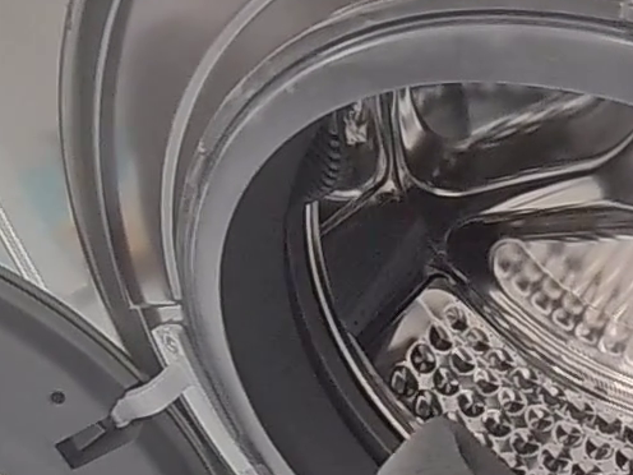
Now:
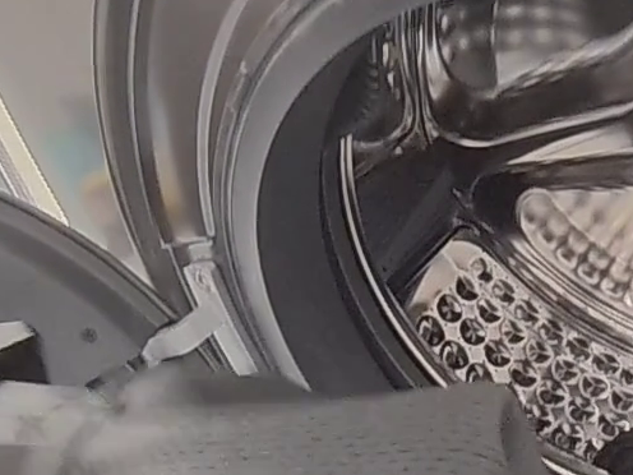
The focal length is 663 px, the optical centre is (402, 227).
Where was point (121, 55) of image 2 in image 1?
[87, 122]
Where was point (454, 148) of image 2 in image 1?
[428, 198]
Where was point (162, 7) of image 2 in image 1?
[127, 71]
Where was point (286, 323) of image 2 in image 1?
[251, 384]
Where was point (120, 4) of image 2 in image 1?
[85, 73]
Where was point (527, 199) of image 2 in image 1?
[501, 248]
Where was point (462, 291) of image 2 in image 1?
[436, 340]
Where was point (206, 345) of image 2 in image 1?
[175, 405]
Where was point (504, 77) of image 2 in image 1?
[477, 127]
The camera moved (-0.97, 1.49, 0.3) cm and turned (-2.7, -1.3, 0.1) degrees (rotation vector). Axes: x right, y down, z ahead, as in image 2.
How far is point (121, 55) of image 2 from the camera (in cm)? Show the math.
Match in image 1: (87, 122)
Lens distortion: too large to triangulate
Depth by eye: about 25.6 cm
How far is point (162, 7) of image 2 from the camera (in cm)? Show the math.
Match in image 1: (127, 71)
Lens distortion: too large to triangulate
Depth by eye: about 22.9 cm
